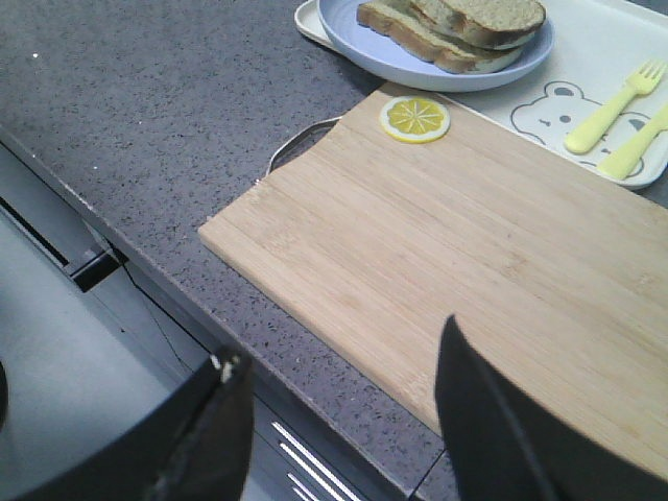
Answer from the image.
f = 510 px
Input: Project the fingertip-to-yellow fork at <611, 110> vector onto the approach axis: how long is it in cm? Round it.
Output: 37
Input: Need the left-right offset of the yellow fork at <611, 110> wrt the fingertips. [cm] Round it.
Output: 24 right
